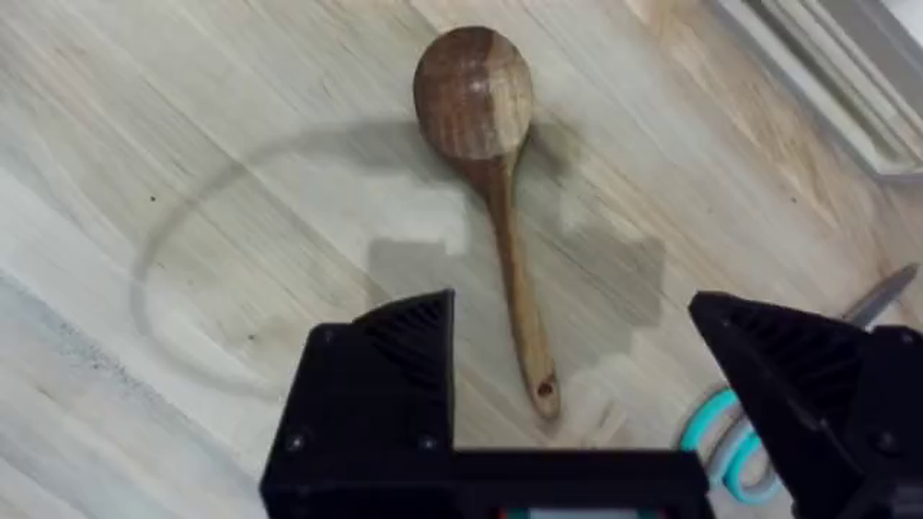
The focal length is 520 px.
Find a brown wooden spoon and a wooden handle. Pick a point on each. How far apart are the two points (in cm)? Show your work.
Brown wooden spoon: at (472, 81), depth ≈ 30.5 cm
Wooden handle: at (537, 362), depth ≈ 32.7 cm
Difference in the image plane ≈ 17.2 cm
Depth difference = 32.7 - 30.5 = 2.2 cm
Distance = √(difference in the image plane² + depth difference²) = √(17.2² + 2.2²) = 17.3 cm
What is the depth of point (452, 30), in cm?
29.7
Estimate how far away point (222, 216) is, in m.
0.311
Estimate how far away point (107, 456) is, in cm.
32.0
